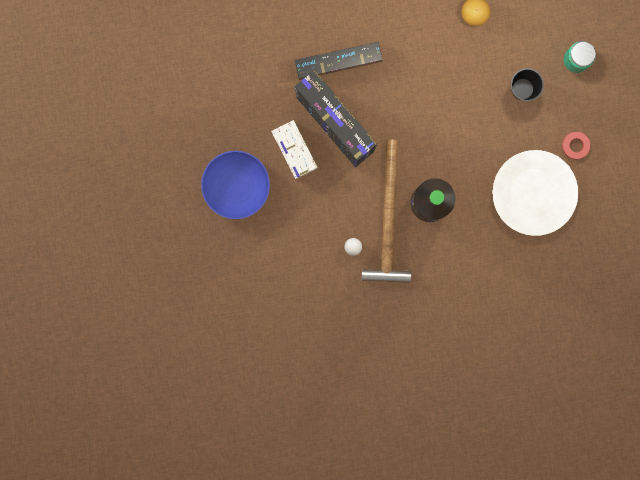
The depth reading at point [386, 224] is 4.92 m.
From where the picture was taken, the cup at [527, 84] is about 4.95 m away.
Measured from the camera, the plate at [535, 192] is 4.94 m away.
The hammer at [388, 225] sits 4.92 m from the camera.
